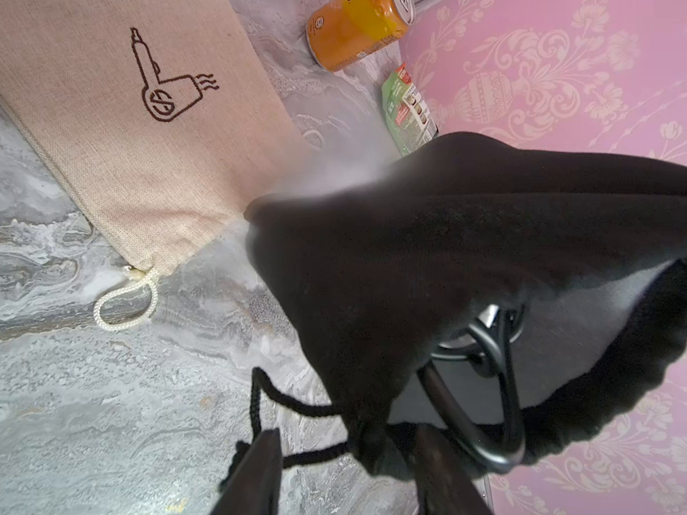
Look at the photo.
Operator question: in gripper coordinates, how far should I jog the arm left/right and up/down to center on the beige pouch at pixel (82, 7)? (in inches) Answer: left: 7.0 inches, up: 4.0 inches
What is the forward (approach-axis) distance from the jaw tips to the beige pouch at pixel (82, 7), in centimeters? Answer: 22.0 centimeters
